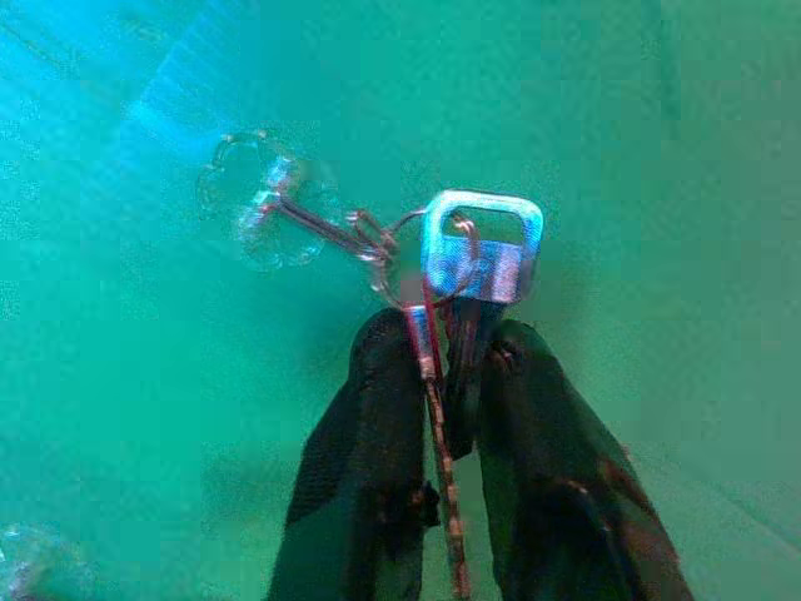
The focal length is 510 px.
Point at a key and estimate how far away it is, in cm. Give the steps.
Position in the image: (498, 284)
Opposite edges: (453, 458), (487, 194)
Apparent span = √((487 - 453)² + (458 - 194)²) = 266 px
Physical span ≈ 4.8 cm
Depth = focal length · physical span / apparent span = 510 · 4.8 / 266 = 9.2 cm
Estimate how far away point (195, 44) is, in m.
0.091
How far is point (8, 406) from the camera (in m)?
0.099
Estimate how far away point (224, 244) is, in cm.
10.0
